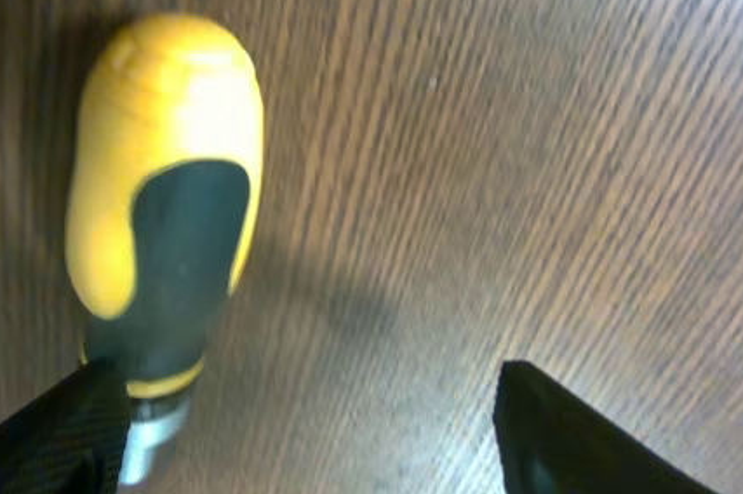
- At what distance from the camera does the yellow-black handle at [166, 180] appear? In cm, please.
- 8.5 cm
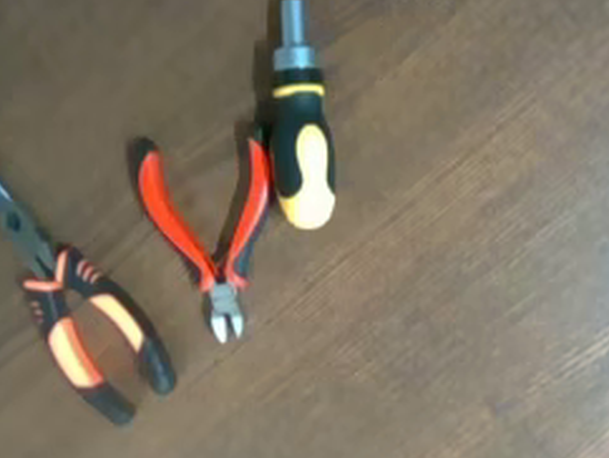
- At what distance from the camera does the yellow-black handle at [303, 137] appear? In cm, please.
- 38.4 cm
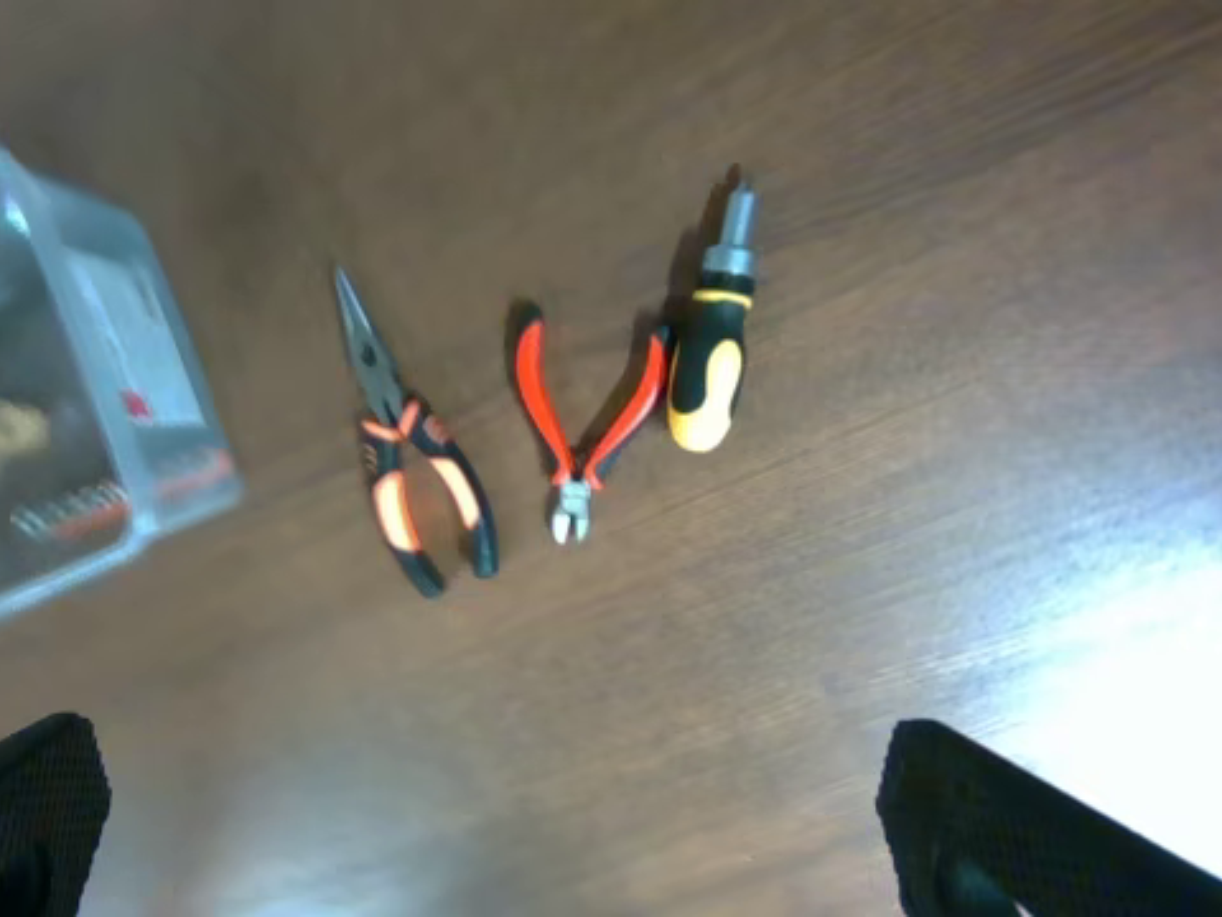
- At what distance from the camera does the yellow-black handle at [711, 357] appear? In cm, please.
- 34.5 cm
